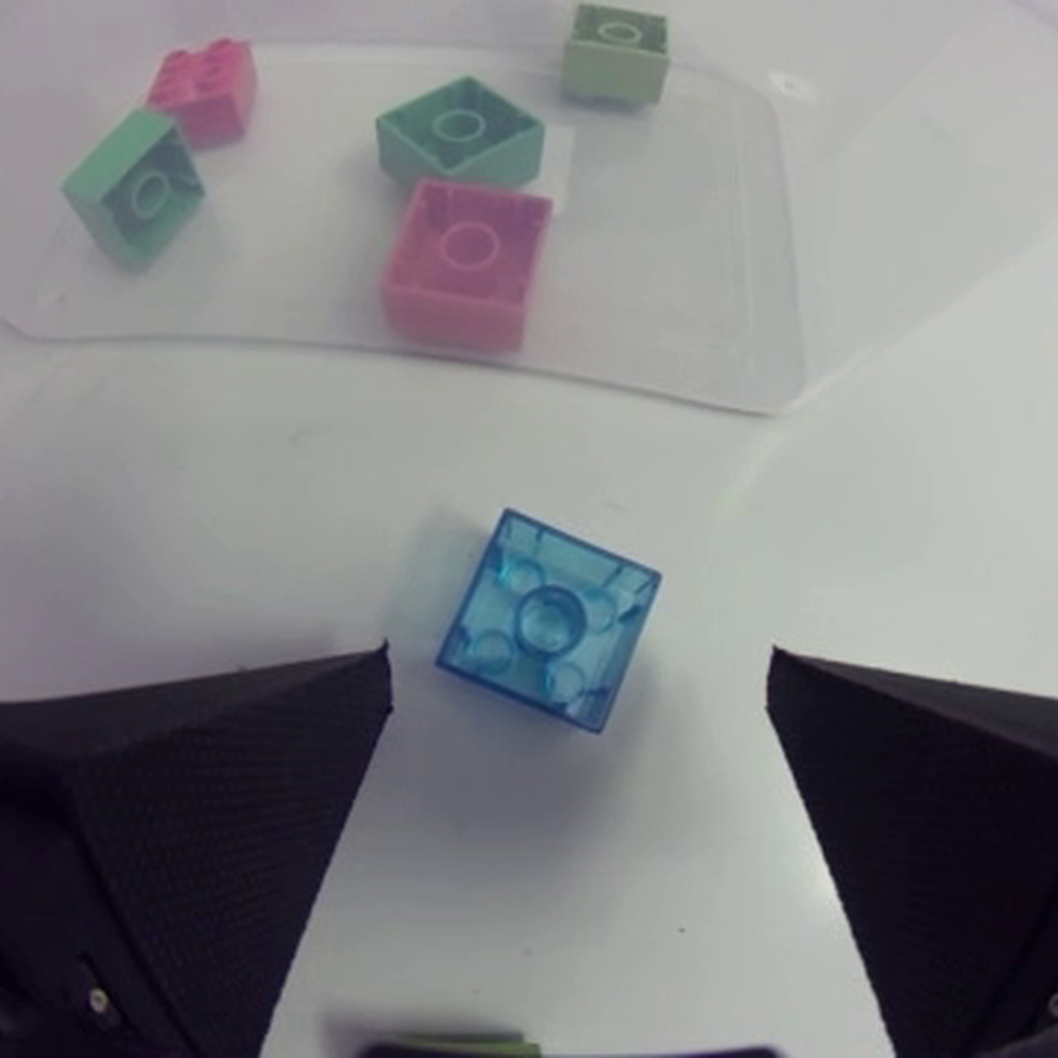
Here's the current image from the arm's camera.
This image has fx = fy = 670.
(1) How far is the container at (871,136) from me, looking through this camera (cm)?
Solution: 20.7
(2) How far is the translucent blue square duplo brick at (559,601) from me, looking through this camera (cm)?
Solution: 11.9
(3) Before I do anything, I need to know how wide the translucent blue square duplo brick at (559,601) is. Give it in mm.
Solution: 31
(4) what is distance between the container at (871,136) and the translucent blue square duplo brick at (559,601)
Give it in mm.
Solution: 208
